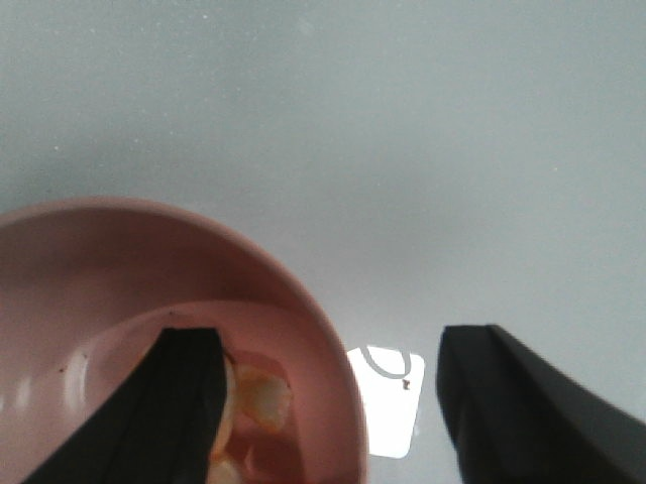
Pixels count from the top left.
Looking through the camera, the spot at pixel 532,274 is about 19.3 cm away.
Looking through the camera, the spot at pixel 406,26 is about 18.9 cm away.
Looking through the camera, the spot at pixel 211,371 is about 10.1 cm away.
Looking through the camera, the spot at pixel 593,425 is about 7.2 cm away.
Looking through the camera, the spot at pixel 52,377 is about 17.0 cm away.
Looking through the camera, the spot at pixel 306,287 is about 18.8 cm away.
